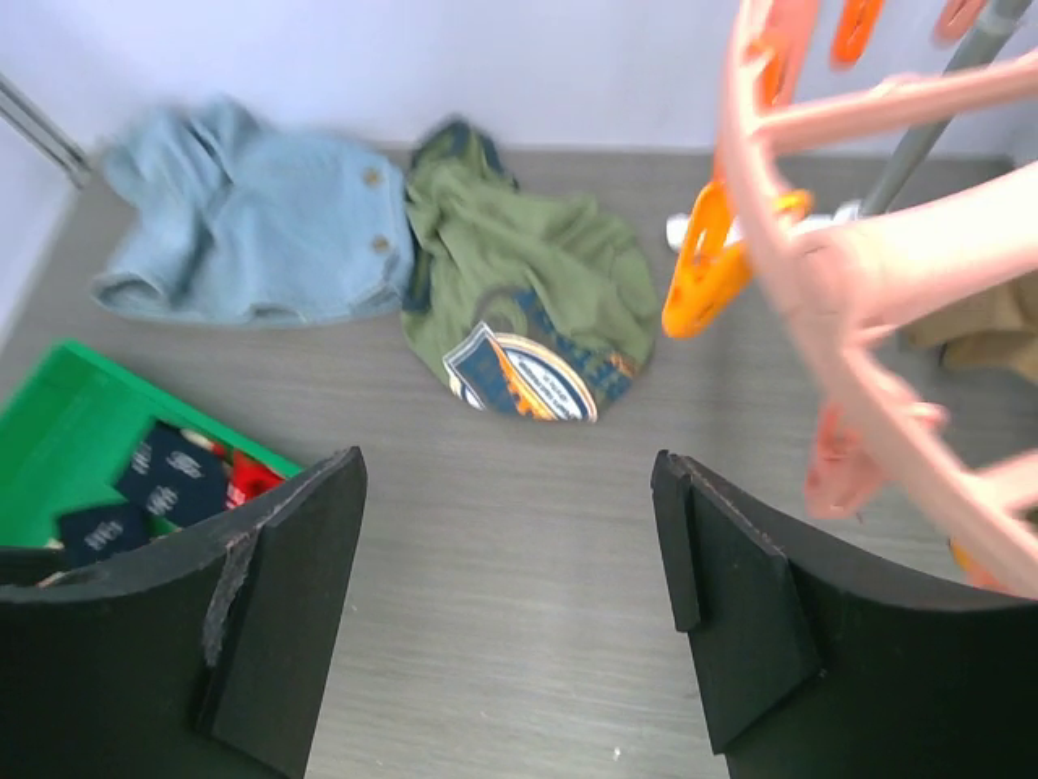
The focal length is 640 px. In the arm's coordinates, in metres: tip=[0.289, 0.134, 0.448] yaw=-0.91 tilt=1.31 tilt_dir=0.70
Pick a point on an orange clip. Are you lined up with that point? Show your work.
Orange clip: at (855, 41)
Going straight down, the gripper lands at: (596, 622)
Gap right in the picture ~ 0.150 m
Gap up in the picture ~ 0.228 m
Picture right, in the arm's axes = (cos(yaw), sin(yaw)) = (cos(-0.91), sin(-0.91)) = (0.614, -0.790)
Picture up, in the arm's axes = (-sin(yaw), cos(yaw)) = (0.790, 0.614)
Move = gap right * picture right + gap up * picture up = 0.150 * (0.614, -0.790) + 0.228 * (0.790, 0.614) = (0.272, 0.021) m
New position = tip + move = (0.289, 0.134) + (0.272, 0.021) = (0.561, 0.155) m
Length of the move = sqrt(0.272**2 + 0.021**2) = 0.273 m
Lined up (within 0.02 m)? 0.273 >= 0.02, so no
